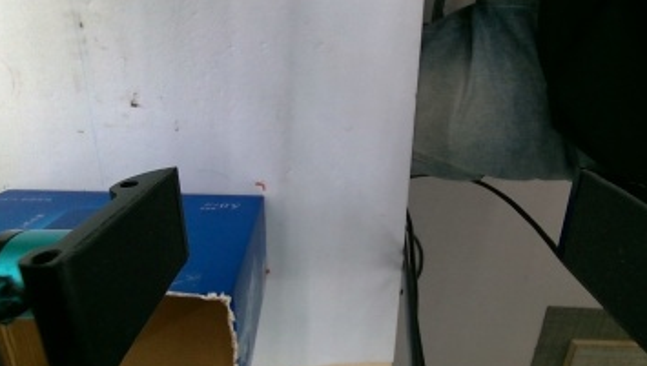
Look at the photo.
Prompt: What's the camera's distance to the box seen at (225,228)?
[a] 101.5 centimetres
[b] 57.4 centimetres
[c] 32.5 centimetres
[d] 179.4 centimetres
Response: [c] 32.5 centimetres

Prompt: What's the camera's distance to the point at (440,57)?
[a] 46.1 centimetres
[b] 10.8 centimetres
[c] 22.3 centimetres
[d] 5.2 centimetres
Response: [a] 46.1 centimetres

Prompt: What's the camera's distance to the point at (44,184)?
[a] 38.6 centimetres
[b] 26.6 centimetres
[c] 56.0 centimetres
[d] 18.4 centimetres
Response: [a] 38.6 centimetres

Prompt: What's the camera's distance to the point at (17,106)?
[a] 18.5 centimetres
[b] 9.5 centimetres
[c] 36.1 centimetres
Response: [c] 36.1 centimetres

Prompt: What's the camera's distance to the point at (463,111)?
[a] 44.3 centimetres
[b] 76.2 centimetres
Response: [a] 44.3 centimetres

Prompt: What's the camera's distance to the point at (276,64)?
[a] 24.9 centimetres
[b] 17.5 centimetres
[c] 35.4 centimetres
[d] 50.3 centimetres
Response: [c] 35.4 centimetres

